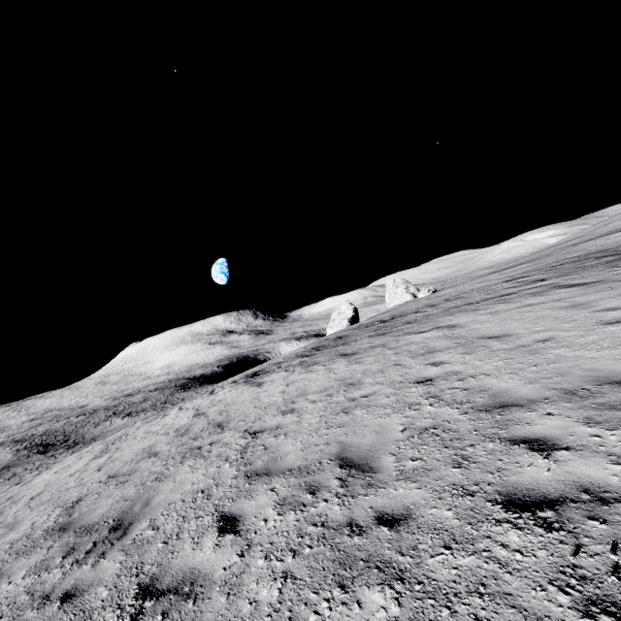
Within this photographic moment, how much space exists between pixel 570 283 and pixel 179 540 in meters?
14.3

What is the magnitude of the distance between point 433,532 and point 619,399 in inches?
126

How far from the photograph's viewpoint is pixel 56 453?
5994 cm

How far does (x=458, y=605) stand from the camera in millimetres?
2314

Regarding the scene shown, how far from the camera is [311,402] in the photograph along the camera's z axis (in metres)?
8.47

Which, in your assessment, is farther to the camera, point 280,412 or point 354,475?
point 280,412

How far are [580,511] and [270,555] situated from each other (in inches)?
121

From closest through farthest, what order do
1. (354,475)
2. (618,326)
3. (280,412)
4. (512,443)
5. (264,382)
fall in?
1. (512,443)
2. (354,475)
3. (618,326)
4. (280,412)
5. (264,382)

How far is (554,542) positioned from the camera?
2.53 m

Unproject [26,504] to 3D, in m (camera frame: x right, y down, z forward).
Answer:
(-8.09, 5.52, 8.85)

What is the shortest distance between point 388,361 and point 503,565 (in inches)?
285

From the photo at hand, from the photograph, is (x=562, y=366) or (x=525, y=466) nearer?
(x=525, y=466)

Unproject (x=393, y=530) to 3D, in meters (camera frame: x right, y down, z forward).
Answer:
(0.86, 2.28, 3.22)

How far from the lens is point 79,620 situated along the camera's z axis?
3.42 metres

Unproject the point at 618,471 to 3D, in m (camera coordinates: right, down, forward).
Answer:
(2.98, 1.55, 3.00)

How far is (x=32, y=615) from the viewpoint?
12.3 feet

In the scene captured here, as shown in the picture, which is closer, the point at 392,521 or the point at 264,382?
the point at 392,521

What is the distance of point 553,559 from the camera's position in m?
2.41

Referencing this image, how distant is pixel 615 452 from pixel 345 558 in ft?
9.82

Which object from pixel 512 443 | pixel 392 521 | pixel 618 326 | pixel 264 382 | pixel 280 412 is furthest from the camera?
pixel 264 382

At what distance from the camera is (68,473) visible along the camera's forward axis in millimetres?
11148

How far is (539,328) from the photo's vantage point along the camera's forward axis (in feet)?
25.4

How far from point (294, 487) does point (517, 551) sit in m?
2.91
